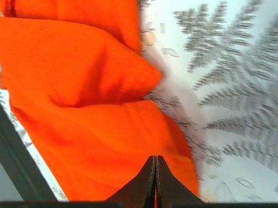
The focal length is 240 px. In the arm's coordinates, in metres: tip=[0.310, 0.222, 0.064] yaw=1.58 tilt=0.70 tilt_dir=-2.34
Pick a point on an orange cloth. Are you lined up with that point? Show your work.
Orange cloth: at (84, 102)
Where the gripper would land if it went straight down: (181, 139)
Gap right in the image ≈ -0.073 m
Gap up in the image ≈ 0.023 m
Image right, in the arm's axes = (cos(yaw), sin(yaw)) = (cos(1.58), sin(1.58)) = (-0.009, 1.000)
Image up, in the arm's axes = (-sin(yaw), cos(yaw)) = (-1.000, -0.009)
Move = gap right · image right + gap up · image up = -0.073 · (-0.009, 1.000) + 0.023 · (-1.000, -0.009) = (-0.022, -0.073) m
Target = tip + move = (0.310, 0.222) + (-0.022, -0.073) = (0.288, 0.149) m
Length of the move = √((-0.022)² + (-0.073)²) = 0.076 m
Lined up (within 0.02 m)? 0.076 ≥ 0.02, so no
